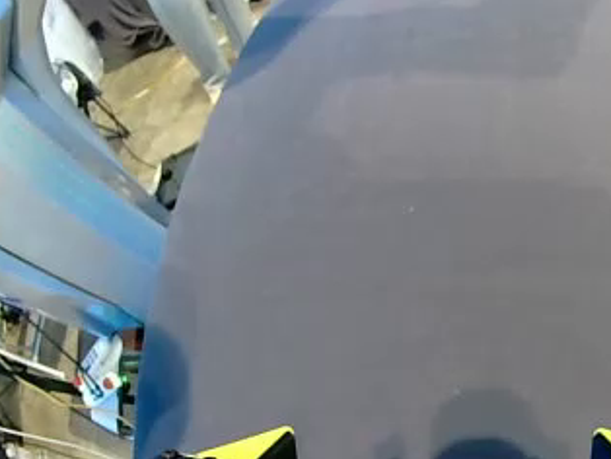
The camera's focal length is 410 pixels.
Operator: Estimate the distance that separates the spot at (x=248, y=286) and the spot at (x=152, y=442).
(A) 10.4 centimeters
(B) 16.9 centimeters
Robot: B
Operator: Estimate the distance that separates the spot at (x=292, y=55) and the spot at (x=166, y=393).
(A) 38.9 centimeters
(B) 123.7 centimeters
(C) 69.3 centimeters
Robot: A
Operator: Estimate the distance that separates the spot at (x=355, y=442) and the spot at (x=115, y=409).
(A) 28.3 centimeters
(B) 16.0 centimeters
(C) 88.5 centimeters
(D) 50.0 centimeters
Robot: C
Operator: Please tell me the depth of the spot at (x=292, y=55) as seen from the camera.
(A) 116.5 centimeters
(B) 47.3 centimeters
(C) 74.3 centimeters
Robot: B
